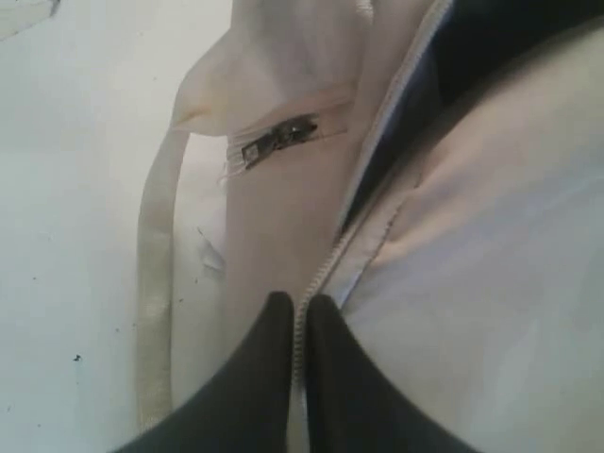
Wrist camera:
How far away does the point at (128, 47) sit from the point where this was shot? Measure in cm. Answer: around 29.2 cm
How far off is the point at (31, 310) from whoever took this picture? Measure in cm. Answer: around 26.0 cm
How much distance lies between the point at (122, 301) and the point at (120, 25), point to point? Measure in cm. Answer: around 16.9 cm
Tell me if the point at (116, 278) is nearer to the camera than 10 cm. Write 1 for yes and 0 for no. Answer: 0
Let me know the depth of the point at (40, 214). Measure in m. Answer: around 0.269 m
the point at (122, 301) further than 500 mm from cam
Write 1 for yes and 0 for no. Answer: 0
